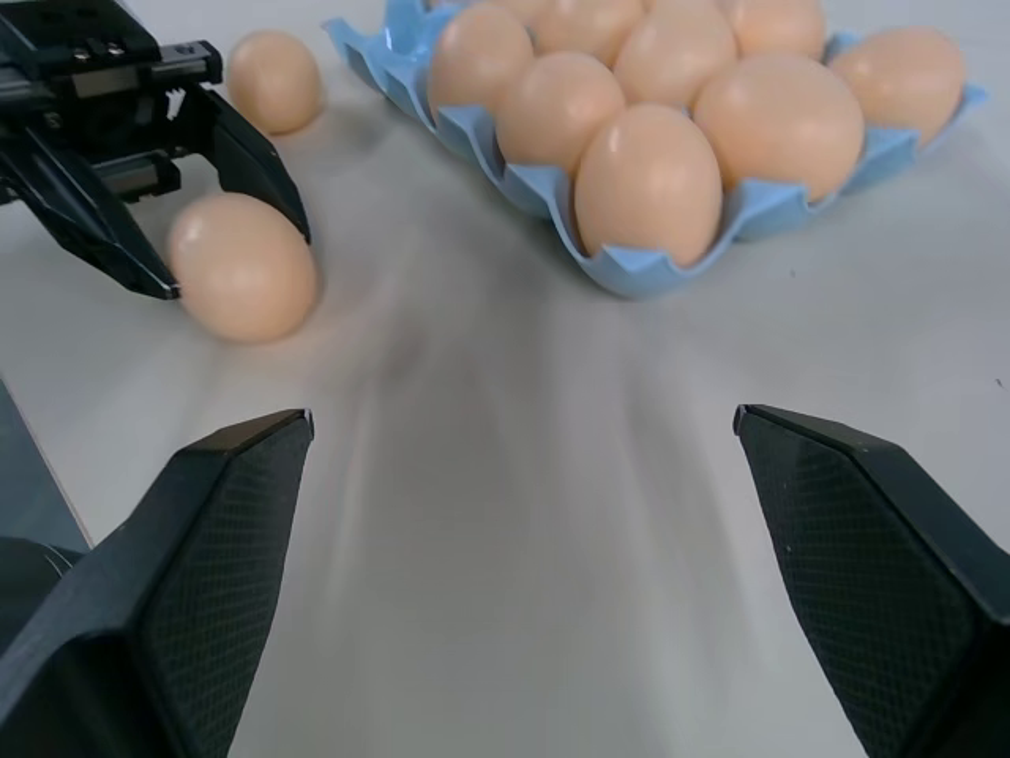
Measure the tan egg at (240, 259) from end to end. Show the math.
Actual size ≈ 4.6 cm
Endpoints: (219, 194), (267, 341)
Size in the image = √((267 - 219)² + (341 - 194)²) = 155 px
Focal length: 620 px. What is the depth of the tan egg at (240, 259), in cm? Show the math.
Depth = focal length · actual size / size in the image = 620 · 4.6 / 155 = 18.4 cm
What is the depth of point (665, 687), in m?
0.119
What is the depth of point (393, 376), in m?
0.184
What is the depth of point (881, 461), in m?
0.072
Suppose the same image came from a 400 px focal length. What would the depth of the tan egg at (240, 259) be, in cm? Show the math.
Depth = focal length · actual size / size in the image = 400 · 4.6 / 155 = 11.9 cm
